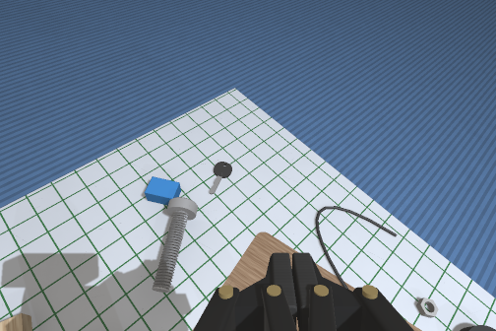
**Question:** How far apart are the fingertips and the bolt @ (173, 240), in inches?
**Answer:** Estimated at 10.2 in.

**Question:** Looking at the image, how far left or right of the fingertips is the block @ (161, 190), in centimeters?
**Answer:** From here, 14.8 cm to the left.

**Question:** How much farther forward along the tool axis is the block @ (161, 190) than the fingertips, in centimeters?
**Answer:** I'd say 25.5 cm.

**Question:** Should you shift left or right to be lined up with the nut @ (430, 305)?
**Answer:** My answer: right.

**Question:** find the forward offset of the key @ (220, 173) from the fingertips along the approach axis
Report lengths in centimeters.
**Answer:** Around 31.2 cm forward.

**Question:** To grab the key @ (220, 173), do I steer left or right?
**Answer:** left

